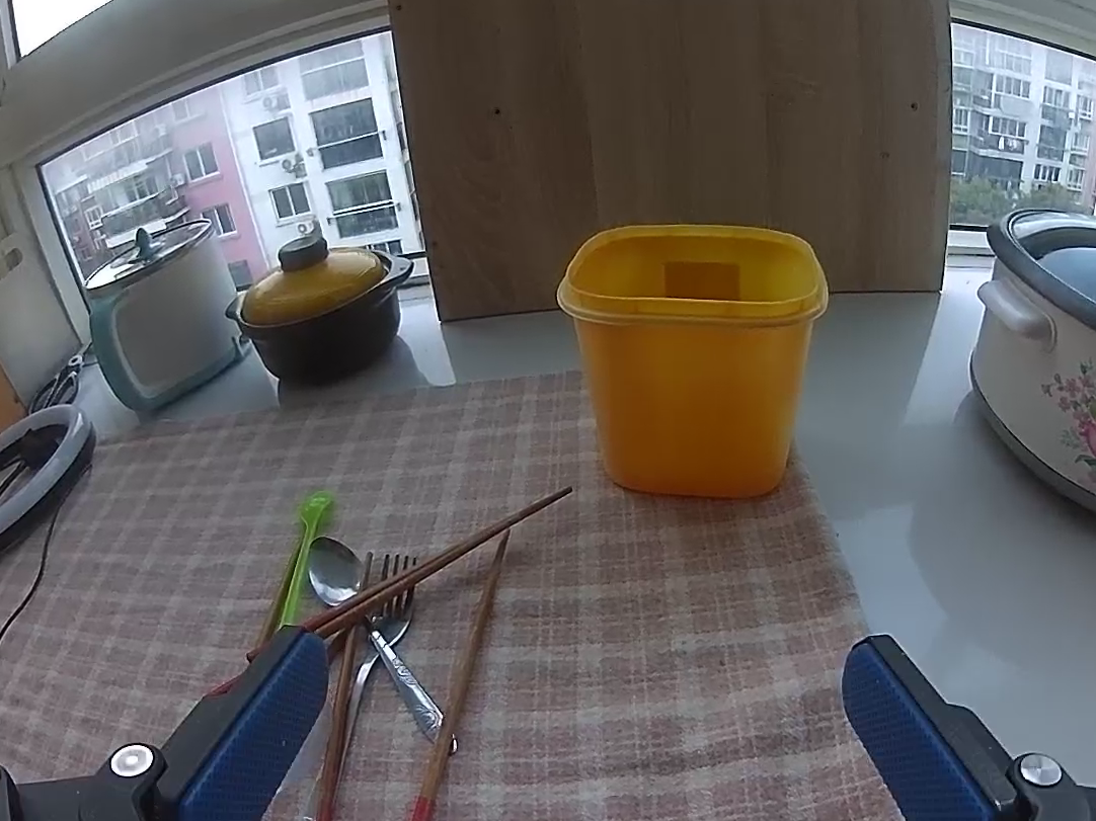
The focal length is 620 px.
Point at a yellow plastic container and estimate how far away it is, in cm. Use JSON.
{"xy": [690, 319], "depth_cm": 29.7}
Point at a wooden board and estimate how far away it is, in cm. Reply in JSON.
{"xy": [639, 59], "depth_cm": 48.6}
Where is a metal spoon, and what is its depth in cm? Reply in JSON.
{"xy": [330, 566], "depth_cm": 35.7}
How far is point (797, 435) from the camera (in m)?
0.434
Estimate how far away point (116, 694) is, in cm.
29.5
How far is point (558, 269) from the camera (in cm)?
59.9
